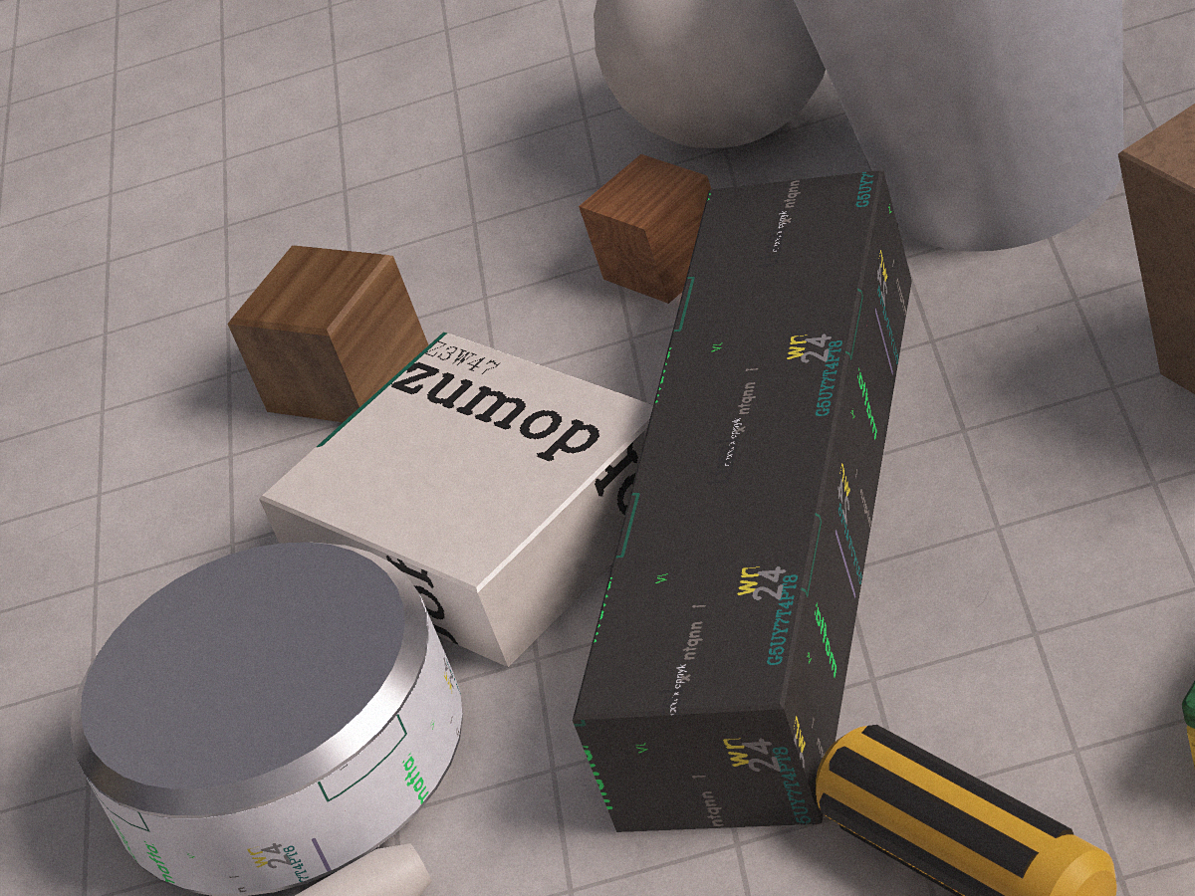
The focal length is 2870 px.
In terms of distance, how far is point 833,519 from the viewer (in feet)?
2.099

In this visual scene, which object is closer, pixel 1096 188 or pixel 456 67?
pixel 1096 188

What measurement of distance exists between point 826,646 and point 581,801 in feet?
0.211

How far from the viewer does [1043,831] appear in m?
0.563

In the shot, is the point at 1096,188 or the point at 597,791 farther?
the point at 1096,188

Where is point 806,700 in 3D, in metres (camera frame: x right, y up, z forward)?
(0.044, -0.053, 0.604)

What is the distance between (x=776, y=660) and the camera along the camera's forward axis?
597mm

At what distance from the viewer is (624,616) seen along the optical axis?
2.033ft

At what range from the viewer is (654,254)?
2.476 feet

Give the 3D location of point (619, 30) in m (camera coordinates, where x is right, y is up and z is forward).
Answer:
(0.006, 0.113, 0.779)

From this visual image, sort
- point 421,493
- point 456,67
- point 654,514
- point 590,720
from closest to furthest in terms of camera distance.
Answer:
point 590,720 → point 654,514 → point 421,493 → point 456,67

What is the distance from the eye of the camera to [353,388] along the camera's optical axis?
75.0 centimetres

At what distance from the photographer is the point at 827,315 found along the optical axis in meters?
0.680

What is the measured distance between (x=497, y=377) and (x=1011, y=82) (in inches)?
5.74

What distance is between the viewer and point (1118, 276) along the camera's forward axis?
722mm

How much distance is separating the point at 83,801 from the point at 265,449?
124 mm

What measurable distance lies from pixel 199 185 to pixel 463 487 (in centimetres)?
22.7

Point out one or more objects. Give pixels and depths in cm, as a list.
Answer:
- cube [646,226]: 75.0 cm
